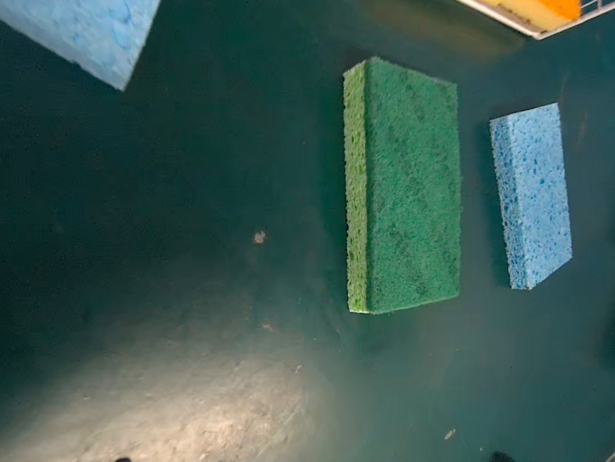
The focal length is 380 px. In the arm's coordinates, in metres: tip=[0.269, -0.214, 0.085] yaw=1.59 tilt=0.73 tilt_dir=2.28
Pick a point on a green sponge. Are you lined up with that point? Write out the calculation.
Green sponge: pixel (412, 186)
Spot straight below the gripper: (208, 367)
Gap right in the image ≈ 0.100 m
Gap up in the image ≈ 0.073 m
Image right, in the arm's axes = (cos(yaw), sin(yaw)) = (cos(1.59), sin(1.59)) = (-0.019, 1.000)
Image up, in the arm's axes = (-sin(yaw), cos(yaw)) = (-1.000, -0.019)
Move = gap right × image right + gap up × image up = 0.100 × (-0.019, 1.000) + 0.073 × (-1.000, -0.019) = (-0.075, 0.099) m
Target = tip + move = (0.269, -0.214) + (-0.075, 0.099) = (0.194, -0.115) m
Distance to move = √((-0.075)² + 0.099²) = 0.124 m
Lined up (within 0.02 m)? 0.124 ≥ 0.02, so no
